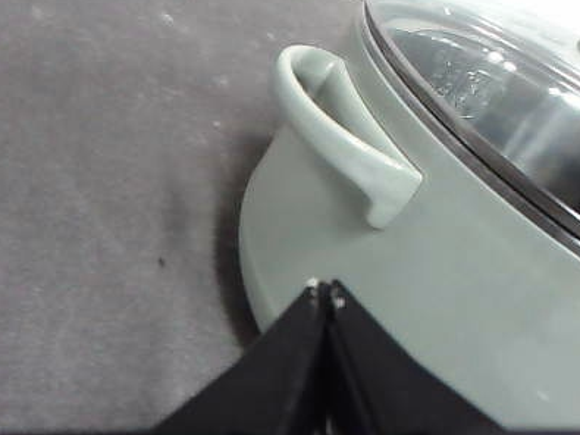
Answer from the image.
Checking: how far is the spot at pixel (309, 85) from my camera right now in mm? 250mm
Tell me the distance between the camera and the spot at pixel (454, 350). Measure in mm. 212mm
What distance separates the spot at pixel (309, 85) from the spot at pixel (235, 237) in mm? 113mm
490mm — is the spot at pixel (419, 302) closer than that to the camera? yes
